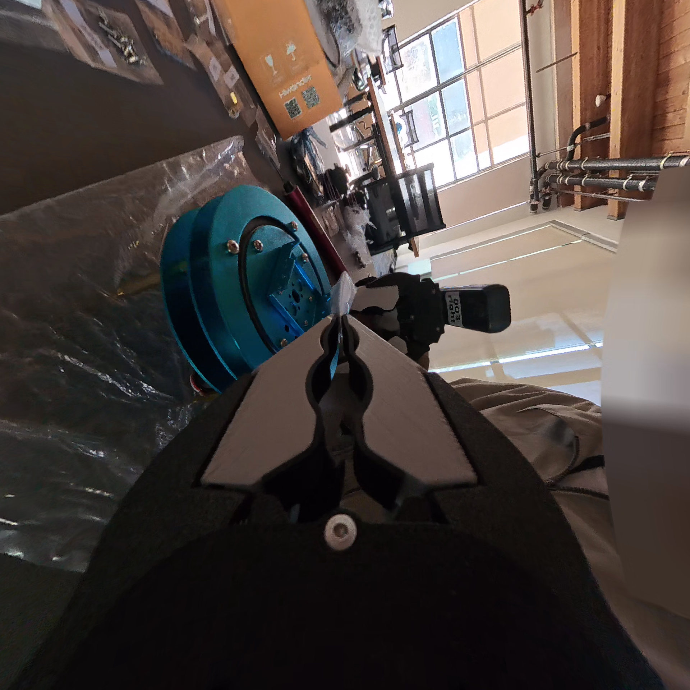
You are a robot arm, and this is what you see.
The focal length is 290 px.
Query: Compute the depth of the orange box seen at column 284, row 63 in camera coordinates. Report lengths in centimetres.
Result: Around 31.1 centimetres.
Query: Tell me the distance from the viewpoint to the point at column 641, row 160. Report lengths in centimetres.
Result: Around 284.5 centimetres.
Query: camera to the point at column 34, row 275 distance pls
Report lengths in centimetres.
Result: Around 12.1 centimetres.
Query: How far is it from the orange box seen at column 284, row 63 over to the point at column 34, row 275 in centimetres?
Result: Around 33.9 centimetres.
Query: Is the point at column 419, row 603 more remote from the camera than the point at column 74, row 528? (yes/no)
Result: No.
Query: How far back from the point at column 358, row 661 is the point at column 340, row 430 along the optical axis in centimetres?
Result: Around 36.3 centimetres.
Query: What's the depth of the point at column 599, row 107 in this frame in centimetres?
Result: Around 392.6 centimetres.
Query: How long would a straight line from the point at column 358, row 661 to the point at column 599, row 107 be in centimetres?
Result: Around 613.3 centimetres.
